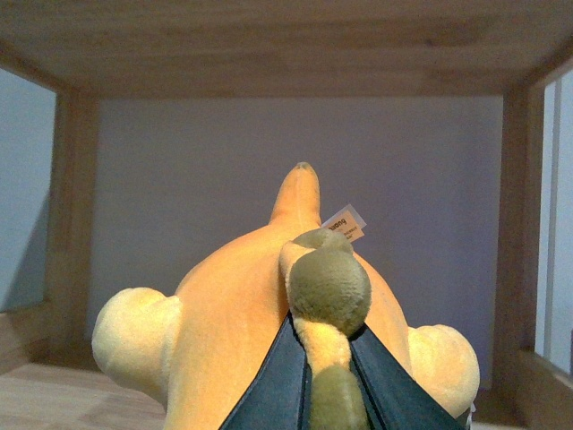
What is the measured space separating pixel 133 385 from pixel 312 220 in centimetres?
11.7

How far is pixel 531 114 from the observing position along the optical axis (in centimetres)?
39.6

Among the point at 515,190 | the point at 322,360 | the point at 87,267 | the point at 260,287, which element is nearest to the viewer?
the point at 322,360

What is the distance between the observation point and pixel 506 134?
1.464 feet

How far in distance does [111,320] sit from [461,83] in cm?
46.2

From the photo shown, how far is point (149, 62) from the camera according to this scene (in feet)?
1.39

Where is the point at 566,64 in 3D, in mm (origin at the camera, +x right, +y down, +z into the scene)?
(272, -149, 343)

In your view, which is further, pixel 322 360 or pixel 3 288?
pixel 3 288

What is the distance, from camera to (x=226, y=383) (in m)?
0.10

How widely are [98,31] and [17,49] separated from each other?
0.13 m

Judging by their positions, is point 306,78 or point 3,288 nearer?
point 306,78

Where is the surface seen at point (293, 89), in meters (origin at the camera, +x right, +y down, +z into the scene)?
(0.009, -0.175, 0.481)

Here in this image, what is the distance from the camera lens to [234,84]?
1.569 feet

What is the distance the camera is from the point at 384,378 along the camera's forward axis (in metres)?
0.07

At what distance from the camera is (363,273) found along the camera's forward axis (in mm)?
85

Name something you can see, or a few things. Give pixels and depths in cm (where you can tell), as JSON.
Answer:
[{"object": "white tag", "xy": [345, 223]}, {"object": "plush toy", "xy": [243, 323], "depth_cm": 11.7}, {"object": "pointed fin", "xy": [300, 192]}, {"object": "shelf", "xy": [269, 46], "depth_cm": 37.2}]

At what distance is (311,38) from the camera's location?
1.152ft

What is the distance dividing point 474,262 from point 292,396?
475 mm
